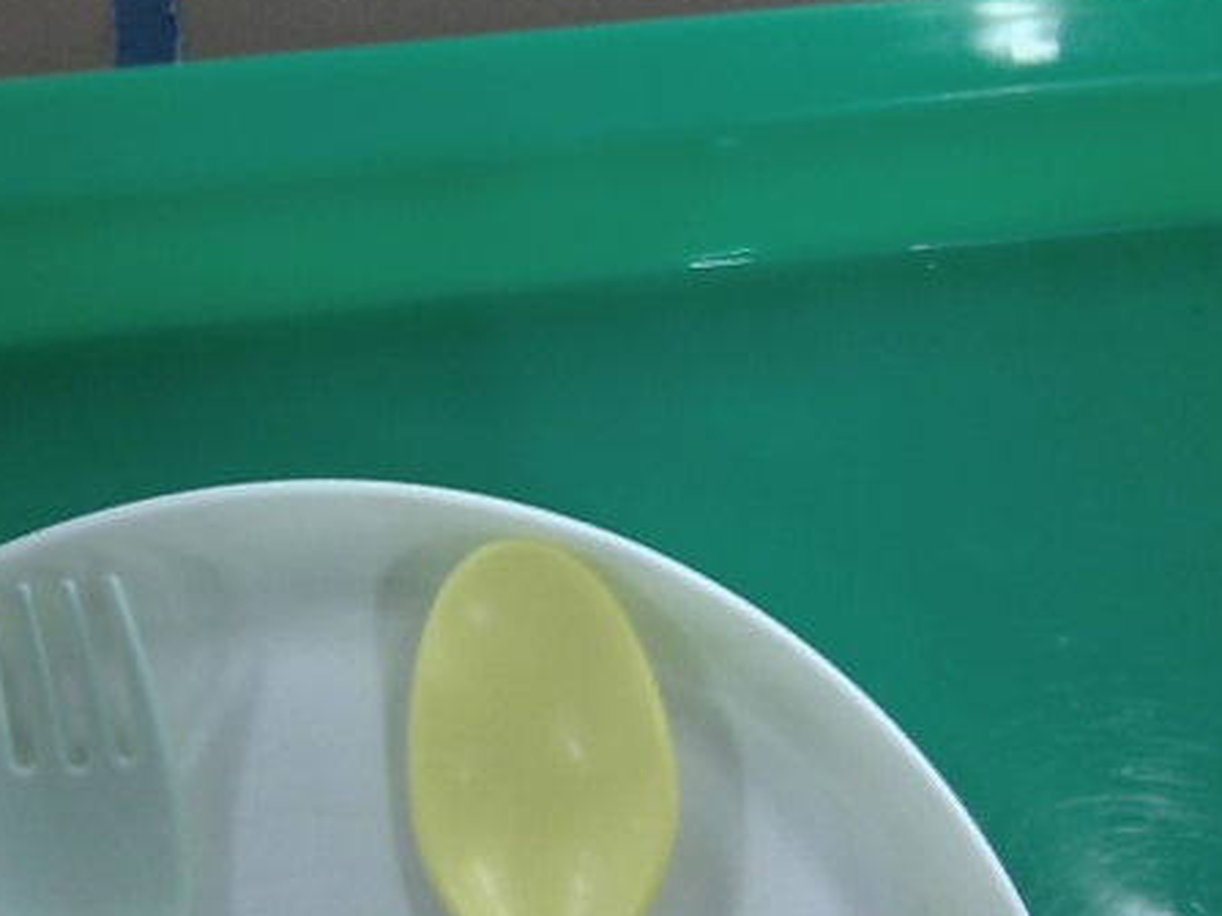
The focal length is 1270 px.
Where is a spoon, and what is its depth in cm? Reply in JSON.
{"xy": [537, 725], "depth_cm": 15.7}
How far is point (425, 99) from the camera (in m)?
0.14
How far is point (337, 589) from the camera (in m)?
0.16
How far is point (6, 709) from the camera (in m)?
0.15
